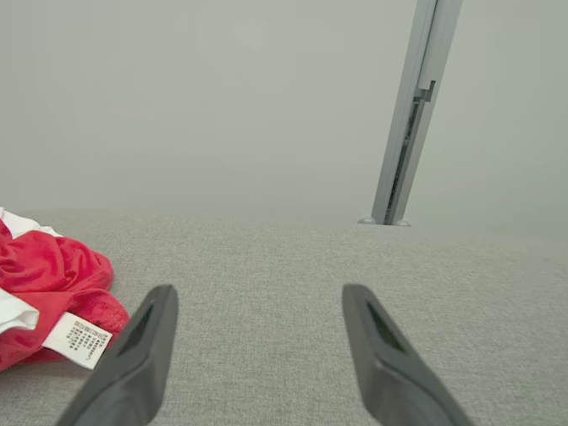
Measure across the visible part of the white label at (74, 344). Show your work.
Real span ≈ 2.3 cm
Edge pixels: (68, 358), (87, 321)
Apparent span = sqrt((87 - 68)^2 + (358 - 321)^2) = 42 px
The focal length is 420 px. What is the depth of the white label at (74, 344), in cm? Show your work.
Depth = focal length * real span / apparent span = 420 * 2.3 / 42 = 23.0 cm
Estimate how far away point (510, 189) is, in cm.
80.7
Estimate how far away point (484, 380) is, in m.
0.261
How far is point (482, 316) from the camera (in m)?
0.320
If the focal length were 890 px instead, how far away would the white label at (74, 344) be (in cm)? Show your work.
Depth = focal length * real span / apparent span = 890 * 2.3 / 42 = 48.7 cm
